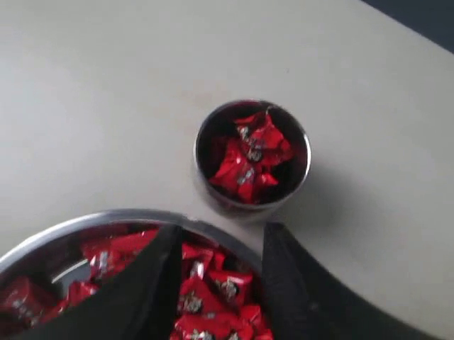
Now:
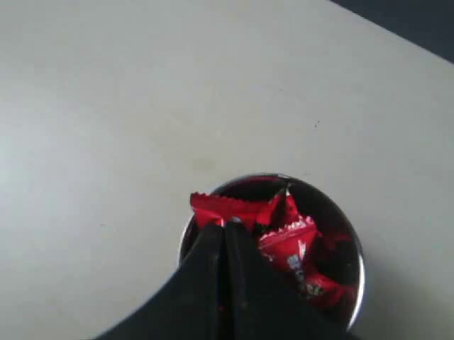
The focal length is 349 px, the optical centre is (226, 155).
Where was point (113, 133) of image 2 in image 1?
[132, 72]
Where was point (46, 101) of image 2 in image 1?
[74, 45]
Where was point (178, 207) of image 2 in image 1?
[186, 131]
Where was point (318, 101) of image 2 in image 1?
[296, 49]
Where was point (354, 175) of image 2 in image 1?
[319, 108]
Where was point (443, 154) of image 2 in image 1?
[387, 92]
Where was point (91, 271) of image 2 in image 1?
[123, 175]
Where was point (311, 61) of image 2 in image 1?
[291, 15]
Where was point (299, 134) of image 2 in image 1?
[279, 75]
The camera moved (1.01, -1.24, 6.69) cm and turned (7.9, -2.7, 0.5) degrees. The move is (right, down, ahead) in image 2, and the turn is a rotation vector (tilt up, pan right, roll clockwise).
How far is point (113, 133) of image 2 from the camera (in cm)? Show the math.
In image 1: (132, 72)
Lens distortion: small
Without the rotation = (132, 72) rotated by (-7.9, 2.7, -0.5) degrees = (151, 123)
Parallax in x = 151 - 113 = 38 px
Pixels from centre = 151 - 226 = -75 px
Depth = (focal length * move right - pixels from centre * move ahead) / parallax = (349 * 1.01 - (-75) * 6.69) / 38 = (352.49 - (-501.75)) / 38 = 854.24 / 38 = 22.5 cm
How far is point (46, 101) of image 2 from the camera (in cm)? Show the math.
In image 1: (74, 45)
Lens distortion: small
Without the rotation = (74, 45) rotated by (-7.9, 2.7, -0.5) degrees = (97, 99)
Parallax in x = 97 - 46 = 51 px
Pixels from centre = 97 - 226 = -129 px
Depth = (focal length * move right - pixels from centre * move ahead) / parallax = (349 * 1.01 - (-129) * 6.69) / 51 = (352.49 - (-863.01)) / 51 = 1215.5 / 51 = 23.8 cm
